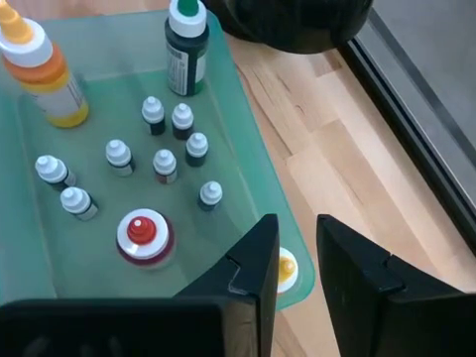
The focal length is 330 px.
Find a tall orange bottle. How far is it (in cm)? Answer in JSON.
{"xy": [33, 59], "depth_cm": 20.2}
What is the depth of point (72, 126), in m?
0.28
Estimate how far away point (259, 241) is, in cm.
8.5
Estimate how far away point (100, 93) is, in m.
0.30
